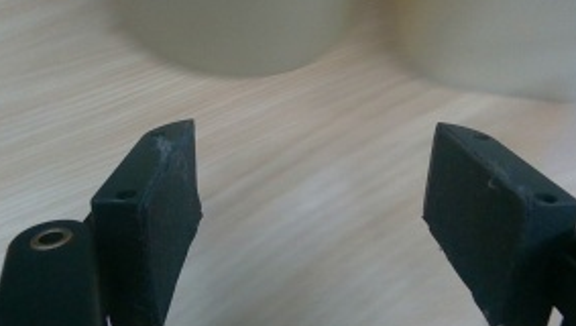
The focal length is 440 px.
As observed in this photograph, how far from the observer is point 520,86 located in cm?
20.8

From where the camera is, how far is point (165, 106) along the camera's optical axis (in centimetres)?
19.3

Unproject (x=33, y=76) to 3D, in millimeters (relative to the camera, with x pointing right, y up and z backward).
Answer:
(-116, 39, -195)

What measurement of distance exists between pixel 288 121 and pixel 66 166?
9.3 centimetres

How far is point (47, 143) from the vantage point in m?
0.18

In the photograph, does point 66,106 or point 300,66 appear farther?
point 300,66

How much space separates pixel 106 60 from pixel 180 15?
0.167 ft

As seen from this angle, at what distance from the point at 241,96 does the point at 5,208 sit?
10.4 centimetres

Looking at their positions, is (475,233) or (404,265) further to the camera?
(404,265)

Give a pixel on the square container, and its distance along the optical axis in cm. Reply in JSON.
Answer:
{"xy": [542, 1], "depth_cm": 16.8}

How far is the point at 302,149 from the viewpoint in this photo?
188 mm

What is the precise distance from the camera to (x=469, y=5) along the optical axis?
6.96 inches

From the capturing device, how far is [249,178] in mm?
179

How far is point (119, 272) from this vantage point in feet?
0.24

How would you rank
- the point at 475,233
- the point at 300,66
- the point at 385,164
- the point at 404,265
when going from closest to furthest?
the point at 475,233, the point at 404,265, the point at 385,164, the point at 300,66

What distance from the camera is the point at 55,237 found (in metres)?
0.07

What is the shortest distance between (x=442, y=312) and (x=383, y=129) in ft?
0.26

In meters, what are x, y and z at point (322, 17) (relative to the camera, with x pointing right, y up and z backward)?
(0.015, 0.064, -0.191)
